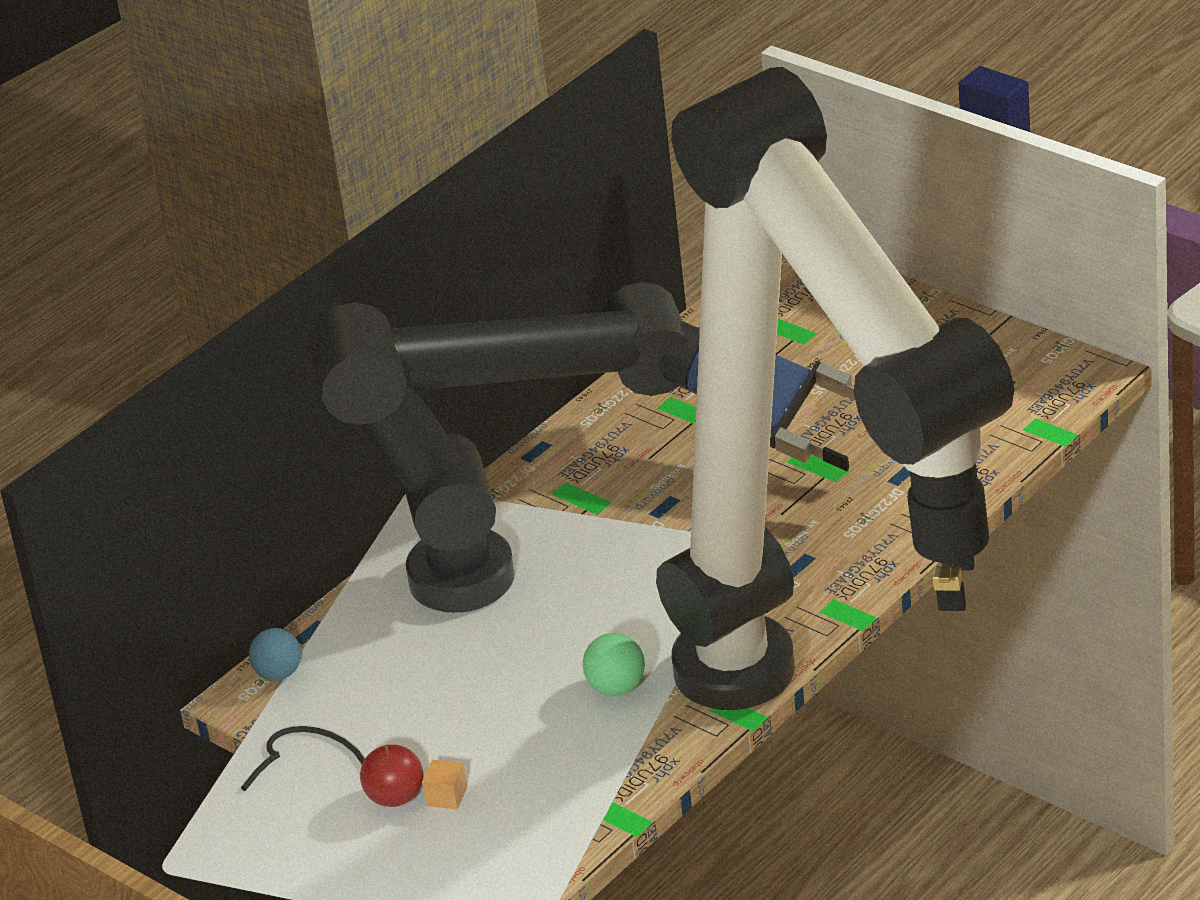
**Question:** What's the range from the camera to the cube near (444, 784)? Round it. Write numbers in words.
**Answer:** three hundred eighty-eight centimetres

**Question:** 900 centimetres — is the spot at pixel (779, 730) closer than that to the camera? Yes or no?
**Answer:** yes

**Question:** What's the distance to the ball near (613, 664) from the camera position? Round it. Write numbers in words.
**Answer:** three hundred ninety-seven centimetres

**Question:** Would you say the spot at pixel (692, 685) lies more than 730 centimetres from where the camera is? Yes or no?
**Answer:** no

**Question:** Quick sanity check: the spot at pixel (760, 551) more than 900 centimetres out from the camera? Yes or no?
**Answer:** no

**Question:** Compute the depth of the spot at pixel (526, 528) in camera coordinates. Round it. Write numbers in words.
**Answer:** four hundred twenty-six centimetres

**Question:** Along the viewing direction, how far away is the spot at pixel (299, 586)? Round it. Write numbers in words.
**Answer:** four hundred forty-nine centimetres

